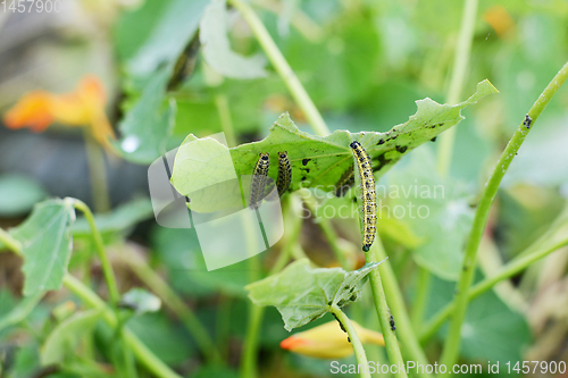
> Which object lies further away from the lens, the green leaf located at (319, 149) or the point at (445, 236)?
The point at (445, 236) is deeper.
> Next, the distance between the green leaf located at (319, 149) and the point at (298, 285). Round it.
5 cm
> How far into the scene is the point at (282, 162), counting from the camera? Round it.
Maybe 16 cm.
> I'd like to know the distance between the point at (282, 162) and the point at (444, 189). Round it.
My estimate is 11 cm.
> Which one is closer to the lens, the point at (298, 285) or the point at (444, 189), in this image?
Going with the point at (298, 285).
